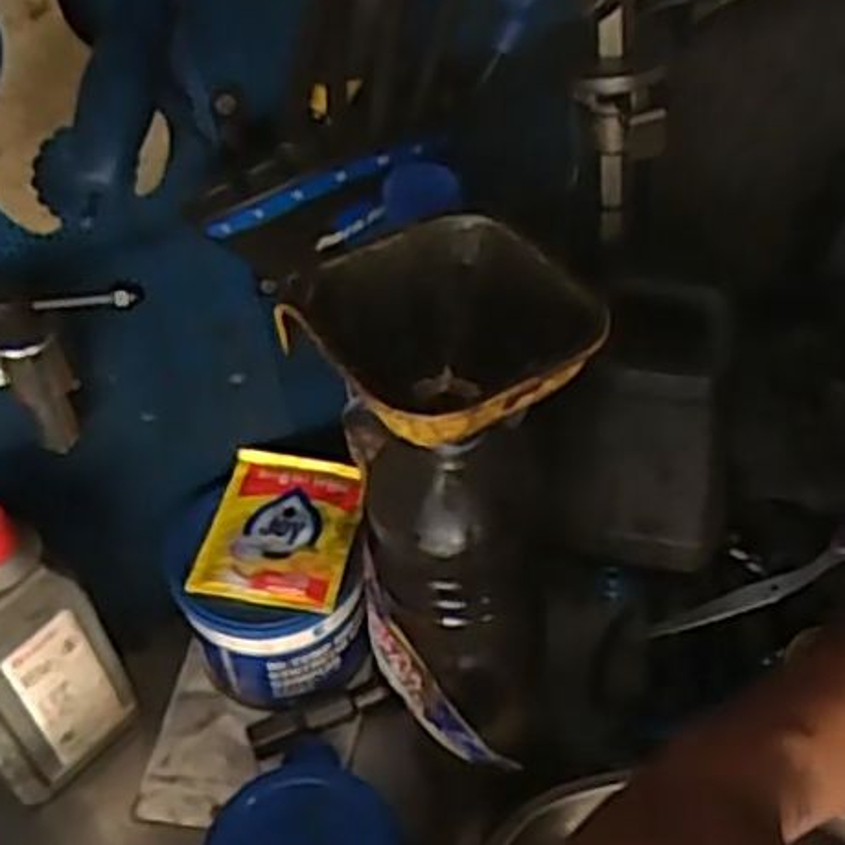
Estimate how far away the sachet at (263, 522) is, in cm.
60.4
